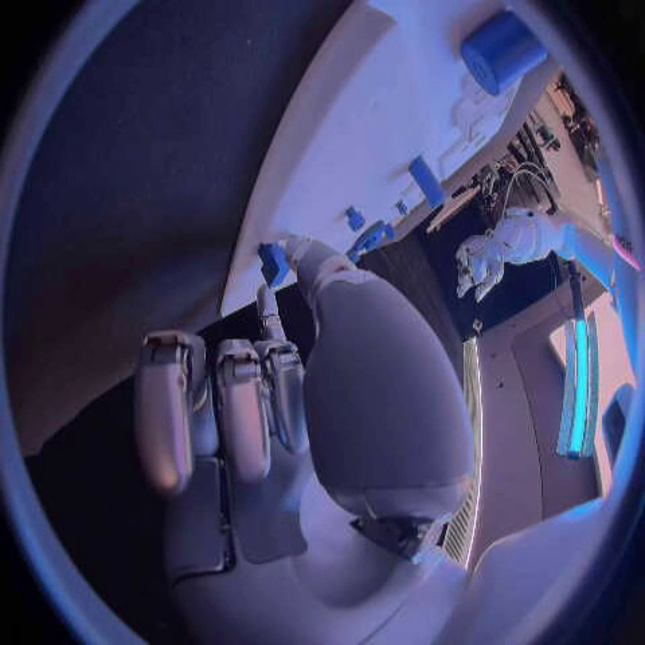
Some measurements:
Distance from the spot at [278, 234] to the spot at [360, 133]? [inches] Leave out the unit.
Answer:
2.8
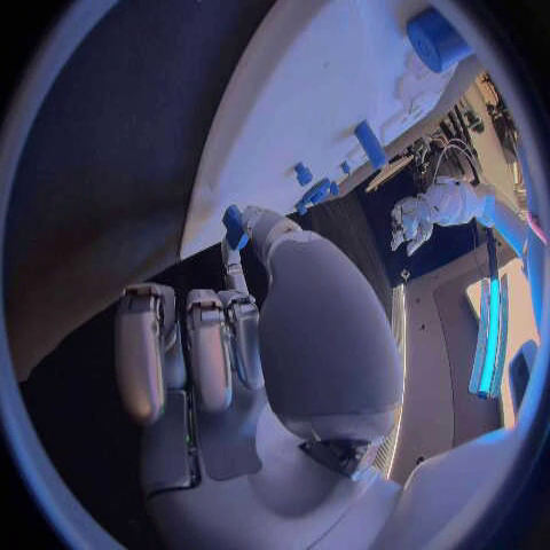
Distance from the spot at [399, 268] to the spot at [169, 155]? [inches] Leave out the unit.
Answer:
124.9
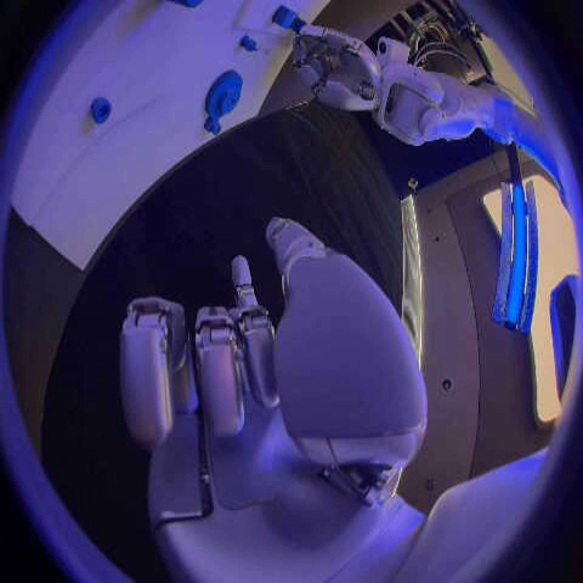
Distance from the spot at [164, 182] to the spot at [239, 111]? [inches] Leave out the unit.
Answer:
6.5
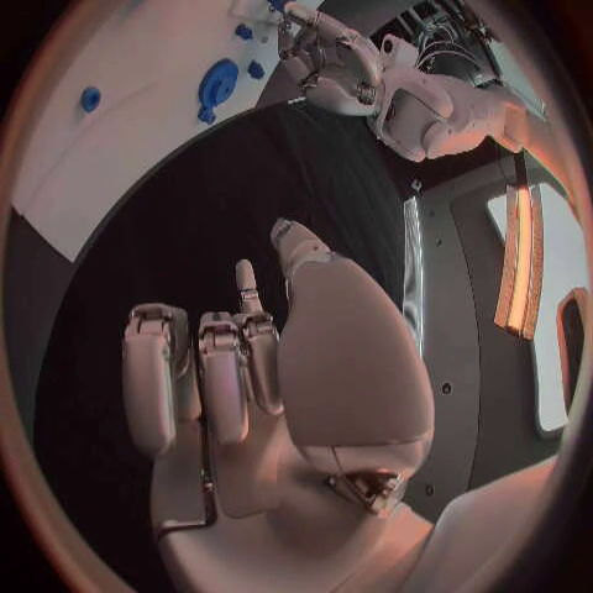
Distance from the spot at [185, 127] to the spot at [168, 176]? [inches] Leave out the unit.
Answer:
2.4
